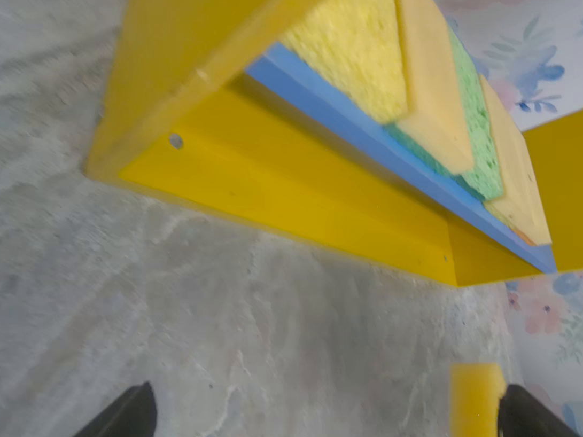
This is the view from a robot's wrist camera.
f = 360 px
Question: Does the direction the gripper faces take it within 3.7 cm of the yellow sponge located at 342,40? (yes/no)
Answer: no

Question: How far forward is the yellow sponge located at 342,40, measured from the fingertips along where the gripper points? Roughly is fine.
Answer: 0.09 m

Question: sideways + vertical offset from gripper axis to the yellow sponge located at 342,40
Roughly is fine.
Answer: 0.01 m right, then 0.08 m up

